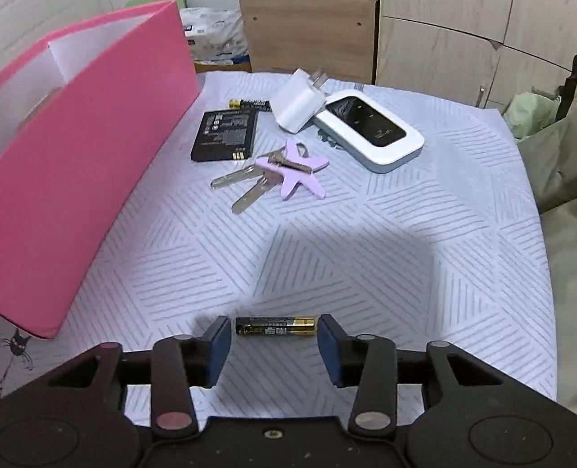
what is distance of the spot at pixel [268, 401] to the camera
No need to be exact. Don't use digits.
Sixteen centimetres
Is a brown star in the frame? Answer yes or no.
No
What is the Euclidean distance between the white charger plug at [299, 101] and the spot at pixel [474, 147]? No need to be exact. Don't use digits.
Sixteen centimetres
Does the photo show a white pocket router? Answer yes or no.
Yes
